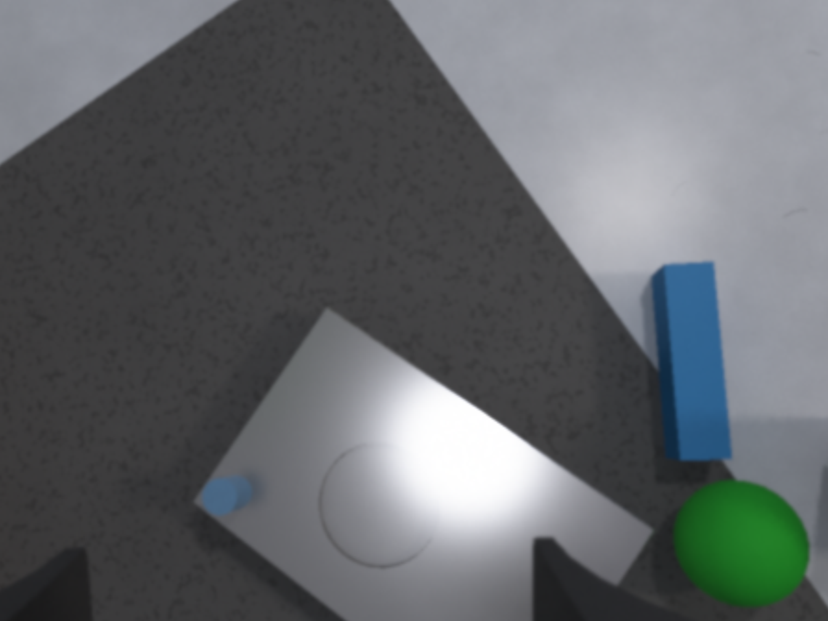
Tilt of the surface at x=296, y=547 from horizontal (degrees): 0
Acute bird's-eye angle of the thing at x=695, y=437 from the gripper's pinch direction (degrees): 90
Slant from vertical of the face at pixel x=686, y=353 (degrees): 90
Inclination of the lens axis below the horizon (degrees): 80
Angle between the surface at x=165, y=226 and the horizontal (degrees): 0
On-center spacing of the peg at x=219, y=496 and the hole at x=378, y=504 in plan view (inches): 2
